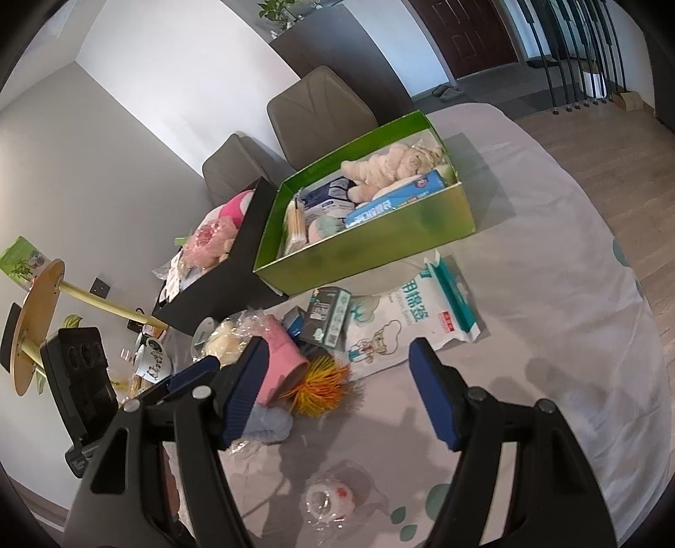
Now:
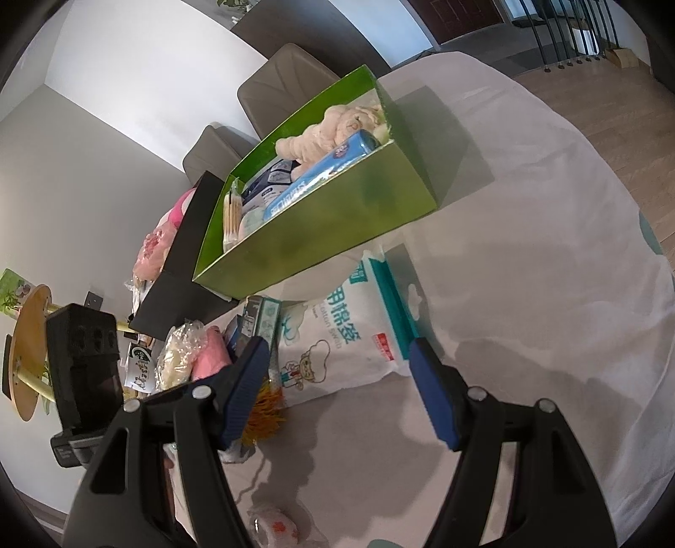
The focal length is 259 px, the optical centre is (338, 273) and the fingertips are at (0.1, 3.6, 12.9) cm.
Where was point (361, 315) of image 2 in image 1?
[430, 299]
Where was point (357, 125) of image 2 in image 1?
[418, 162]
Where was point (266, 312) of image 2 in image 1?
[341, 300]
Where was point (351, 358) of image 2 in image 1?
[419, 332]
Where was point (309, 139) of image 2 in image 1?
[374, 166]
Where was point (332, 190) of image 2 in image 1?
[408, 210]
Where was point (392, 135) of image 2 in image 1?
[459, 177]
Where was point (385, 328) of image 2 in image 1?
[448, 308]
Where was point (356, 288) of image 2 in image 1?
[425, 281]
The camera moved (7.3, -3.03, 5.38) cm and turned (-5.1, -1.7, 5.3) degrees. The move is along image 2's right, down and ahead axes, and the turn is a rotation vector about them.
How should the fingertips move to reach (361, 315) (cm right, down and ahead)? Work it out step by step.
Match in image 1: (430, 299)
Lens distortion: too large to triangulate
Estimated depth: about 15.9 cm
Right of the camera = (x - centre x) * depth / focal length = (361 - 338) * 15.9 / 259 = 1.4 cm
Down from the camera = (y - centre y) * depth / focal length = (315 - 273) * 15.9 / 259 = 2.6 cm
From the fingertips = (right, down, depth) - fingertips = (1.4, 2.6, 15.9) - (0.1, 3.6, 12.9) = (1.3, -1.0, 3.0) cm
Would closing now pinch that exact spot? no
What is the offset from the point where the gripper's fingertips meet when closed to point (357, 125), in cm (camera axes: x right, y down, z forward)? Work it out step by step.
Match in image 1: (418, 162)
Lens distortion: too large to triangulate
Estimated depth: about 21.3 cm
Right of the camera: about 1.8 cm
Down from the camera: about -13.9 cm
From the fingertips = (right, down, depth) - fingertips = (1.8, -13.9, 21.3) - (0.1, 3.6, 12.9) = (1.7, -17.5, 8.4) cm
Would closing now pinch that exact spot? no
